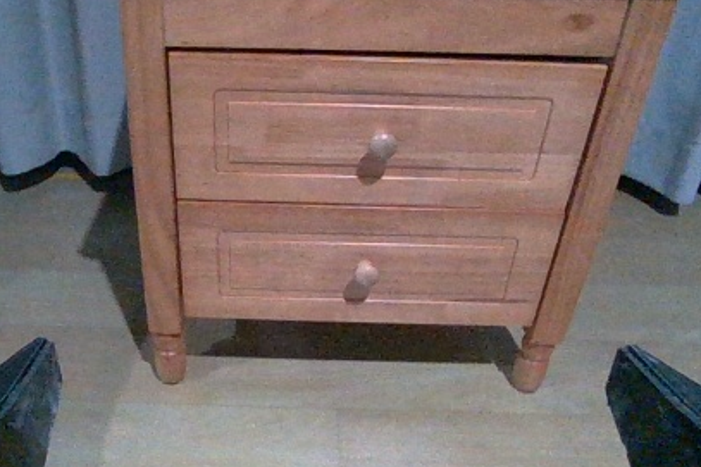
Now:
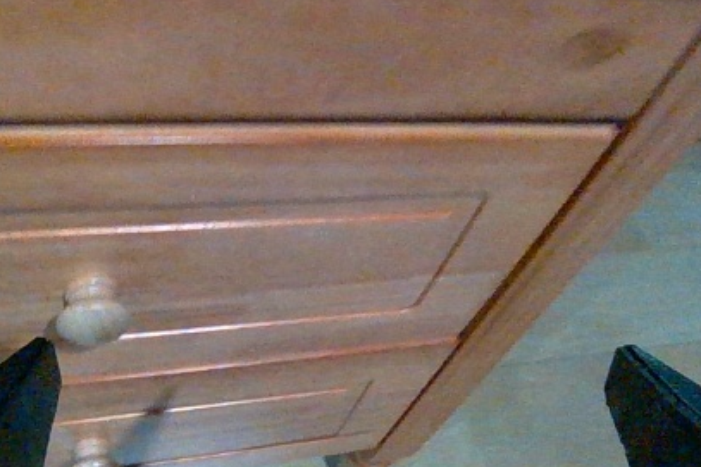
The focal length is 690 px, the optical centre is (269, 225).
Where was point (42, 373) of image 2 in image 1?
on the gripper
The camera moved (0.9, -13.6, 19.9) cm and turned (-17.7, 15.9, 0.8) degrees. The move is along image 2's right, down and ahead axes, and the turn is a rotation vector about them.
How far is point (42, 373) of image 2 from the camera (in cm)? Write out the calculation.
Match in image 1: it moves with the camera, so can't triangulate
Depth by eye ≈ 9.5 cm
